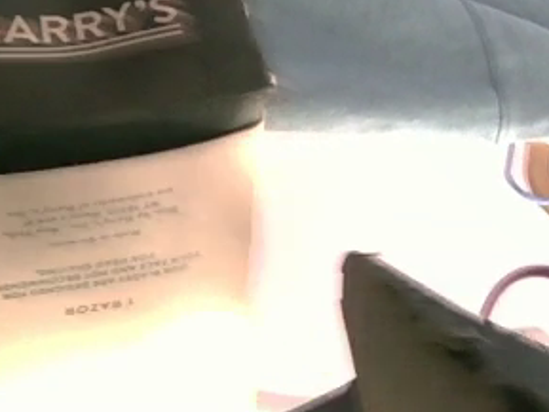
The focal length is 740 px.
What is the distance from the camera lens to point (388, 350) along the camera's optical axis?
4.95 inches

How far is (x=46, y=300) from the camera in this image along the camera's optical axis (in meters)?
0.11

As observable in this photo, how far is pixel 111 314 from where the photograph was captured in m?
0.12

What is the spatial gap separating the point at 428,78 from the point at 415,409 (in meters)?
0.31

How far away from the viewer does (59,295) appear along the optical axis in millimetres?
109

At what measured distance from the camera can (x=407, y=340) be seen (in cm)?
11.7

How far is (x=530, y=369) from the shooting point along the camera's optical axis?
93mm

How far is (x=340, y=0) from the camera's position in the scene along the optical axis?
16.10 inches

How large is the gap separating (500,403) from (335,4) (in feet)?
1.14

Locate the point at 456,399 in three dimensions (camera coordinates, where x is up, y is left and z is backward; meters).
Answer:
(-0.024, -0.023, -0.100)

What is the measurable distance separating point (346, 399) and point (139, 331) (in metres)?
0.20

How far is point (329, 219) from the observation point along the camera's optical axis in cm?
76.3

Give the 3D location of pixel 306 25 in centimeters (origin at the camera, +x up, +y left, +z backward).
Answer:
(9.9, -1.7, -41.0)

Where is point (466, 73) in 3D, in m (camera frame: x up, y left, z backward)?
(0.070, -0.099, -0.402)

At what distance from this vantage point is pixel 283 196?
0.77m
